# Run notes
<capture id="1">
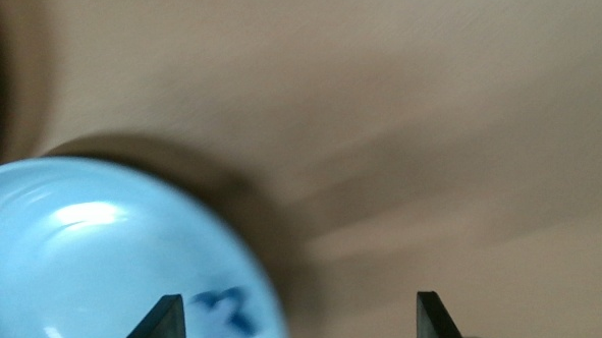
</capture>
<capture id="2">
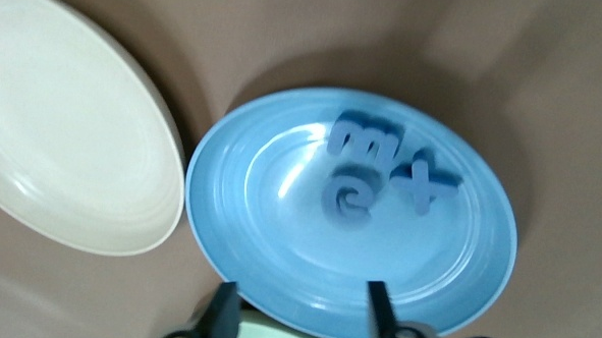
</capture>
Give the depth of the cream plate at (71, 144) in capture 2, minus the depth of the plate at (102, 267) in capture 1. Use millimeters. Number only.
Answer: 73
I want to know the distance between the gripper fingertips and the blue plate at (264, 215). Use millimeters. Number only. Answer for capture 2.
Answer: 110
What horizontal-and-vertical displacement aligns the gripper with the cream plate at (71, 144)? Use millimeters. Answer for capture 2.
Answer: left by 174, up by 54
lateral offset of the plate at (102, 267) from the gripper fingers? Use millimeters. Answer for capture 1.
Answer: left by 110
